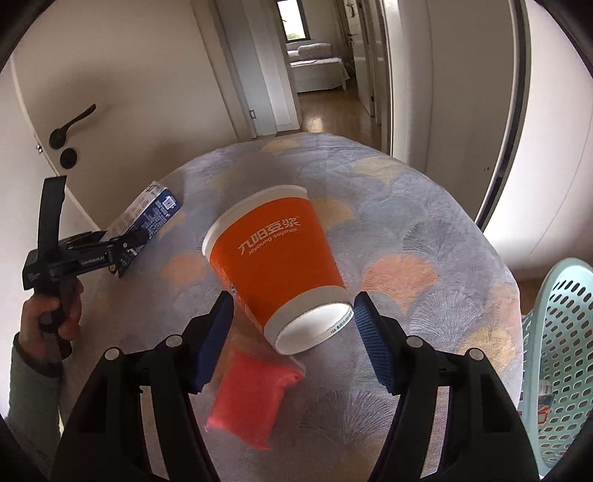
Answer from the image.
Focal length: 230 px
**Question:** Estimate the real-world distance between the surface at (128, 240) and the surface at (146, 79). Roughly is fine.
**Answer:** 0.61m

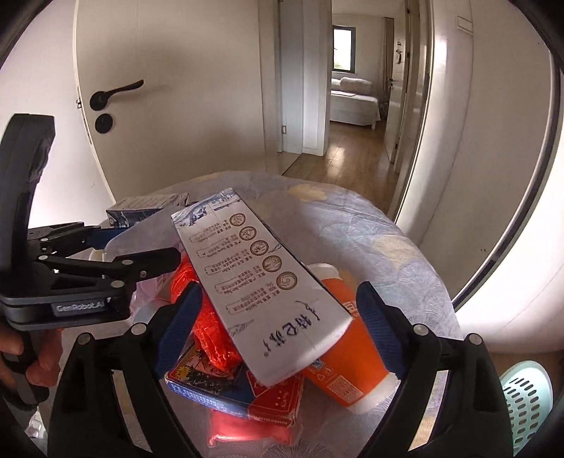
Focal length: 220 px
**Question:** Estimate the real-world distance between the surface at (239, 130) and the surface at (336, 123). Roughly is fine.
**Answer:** 2.76m

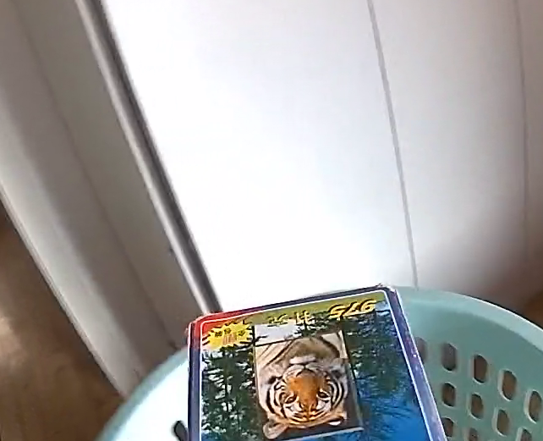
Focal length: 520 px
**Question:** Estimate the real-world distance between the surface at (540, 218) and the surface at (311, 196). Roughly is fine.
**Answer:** 0.64m

